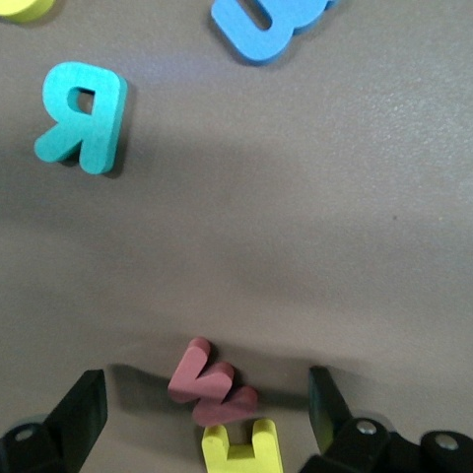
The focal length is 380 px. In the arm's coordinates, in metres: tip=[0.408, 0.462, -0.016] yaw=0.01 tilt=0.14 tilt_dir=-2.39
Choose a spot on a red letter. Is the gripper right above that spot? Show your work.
Red letter: pixel (211, 381)
Where the gripper would land: (207, 376)
Offset right in the image ≈ 0.004 m
Offset up in the image ≈ 0.010 m
Image right, in the arm's axes = (cos(yaw), sin(yaw)) = (cos(0.01), sin(0.01)) = (1.000, 0.010)
Image up, in the arm's axes = (-sin(yaw), cos(yaw)) = (-0.010, 1.000)
Move = offset right * image right + offset up * image up = 0.004 * (1.000, 0.010) + 0.010 * (-0.010, 1.000) = (0.004, 0.010) m
Target = tip + move = (0.408, 0.462) + (0.004, 0.010) = (0.412, 0.472) m
Length of the move = sqrt(0.004^2 + 0.010^2) = 0.011 m
Lined up (within 0.02 m)? 0.011 < 0.02, so yes
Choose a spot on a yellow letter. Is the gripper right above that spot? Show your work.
Yellow letter: pixel (240, 448)
Where the gripper would land: (207, 376)
Offset right in the image ≈ 0.015 m
Offset up in the image ≈ -0.022 m
Image right, in the arm's axes = (cos(yaw), sin(yaw)) = (cos(0.01), sin(0.01)) = (1.000, 0.010)
Image up, in the arm's axes = (-sin(yaw), cos(yaw)) = (-0.010, 1.000)
Move = offset right * image right + offset up * image up = 0.015 * (1.000, 0.010) + (-0.022) * (-0.010, 1.000) = (0.015, -0.022) m
Target = tip + move = (0.408, 0.462) + (0.015, -0.022) = (0.423, 0.440) m
Length of the move = sqrt(0.015^2 + (-0.022)^2) = 0.027 m
Lined up (within 0.02 m)? 0.027 >= 0.02, so no
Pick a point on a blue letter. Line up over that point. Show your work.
Blue letter: pixel (266, 26)
Where the gripper would land: (207, 376)
Offset right in the image ≈ 0.023 m
Offset up in the image ≈ 0.134 m
Image right, in the arm's axes = (cos(yaw), sin(yaw)) = (cos(0.01), sin(0.01)) = (1.000, 0.010)
Image up, in the arm's axes = (-sin(yaw), cos(yaw)) = (-0.010, 1.000)
Move = offset right * image right + offset up * image up = 0.023 * (1.000, 0.010) + 0.134 * (-0.010, 1.000) = (0.022, 0.134) m
Target = tip + move = (0.408, 0.462) + (0.022, 0.134) = (0.430, 0.596) m
Length of the move = sqrt(0.022^2 + 0.134^2) = 0.136 m
Already lined up (within 0.02 m)? 0.136 >= 0.02, so no
